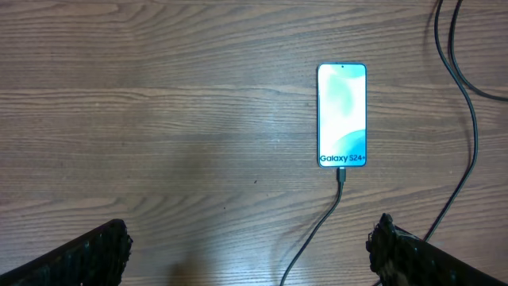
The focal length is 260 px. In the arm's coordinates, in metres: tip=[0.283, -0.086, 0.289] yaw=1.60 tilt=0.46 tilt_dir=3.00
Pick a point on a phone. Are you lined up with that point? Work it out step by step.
Phone: pixel (341, 75)
Spot straight below the gripper: (237, 164)
Offset right in the image ~ 0.156 m
Offset up in the image ~ 0.137 m
Image right, in the arm's axes = (cos(yaw), sin(yaw)) = (cos(1.60), sin(1.60)) = (-0.029, 1.000)
Image up, in the arm's axes = (-sin(yaw), cos(yaw)) = (-1.000, -0.029)
Move = offset right * image right + offset up * image up = 0.156 * (-0.029, 1.000) + 0.137 * (-1.000, -0.029) = (-0.142, 0.152) m
Target = tip + move = (0.283, -0.086) + (-0.142, 0.152) = (0.141, 0.066) m
Distance to move = sqrt((-0.142)**2 + 0.152**2) = 0.208 m
Lined up (within 0.02 m)? 0.208 >= 0.02, so no
